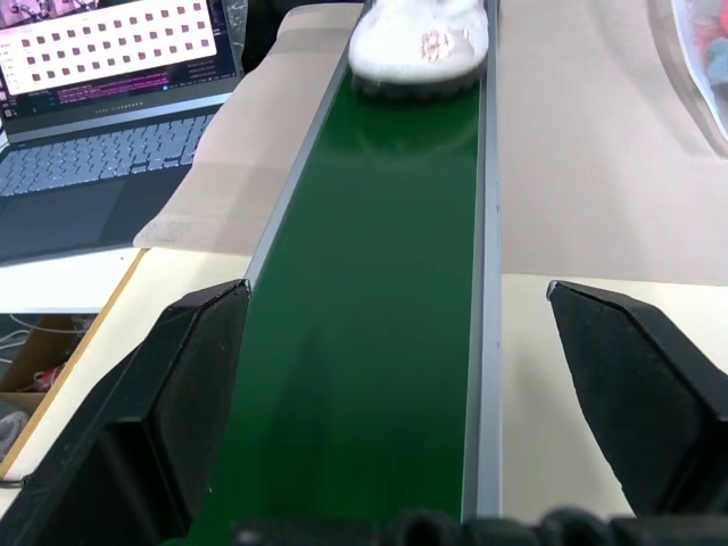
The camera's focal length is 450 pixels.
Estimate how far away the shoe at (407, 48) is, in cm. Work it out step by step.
True size ≈ 7.2 cm
Edges: (349, 48), (487, 48)
Size in pixels = 487 - 349 = 138 px
Depth = focal length · true size / size in pixels = 450 · 7.2 / 138 = 23.5 cm
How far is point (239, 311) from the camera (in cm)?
9.9
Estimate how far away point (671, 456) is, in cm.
6.6
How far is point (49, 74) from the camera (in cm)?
55.1
